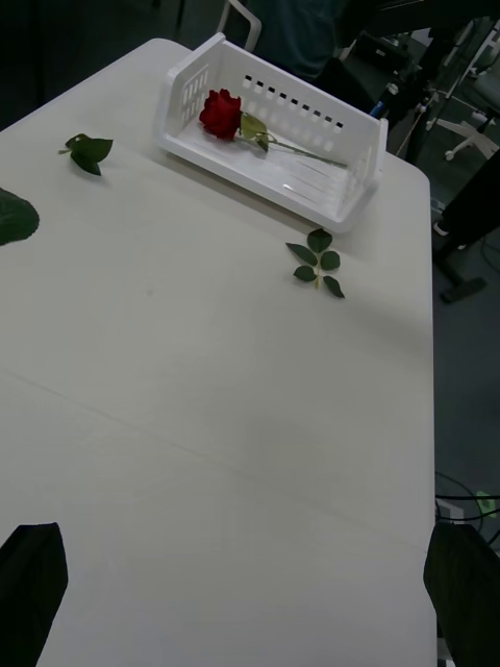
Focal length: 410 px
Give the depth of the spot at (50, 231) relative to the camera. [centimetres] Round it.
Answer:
Maybe 52 centimetres.
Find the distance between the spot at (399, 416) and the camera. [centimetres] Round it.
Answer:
Approximately 54 centimetres.
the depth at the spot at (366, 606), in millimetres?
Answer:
393 millimetres, roughly.
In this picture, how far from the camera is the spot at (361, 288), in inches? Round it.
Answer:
I'd estimate 26 inches.
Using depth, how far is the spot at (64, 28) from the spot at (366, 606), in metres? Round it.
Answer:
About 3.00 metres.
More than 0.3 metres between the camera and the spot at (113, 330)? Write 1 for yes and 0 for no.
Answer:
1
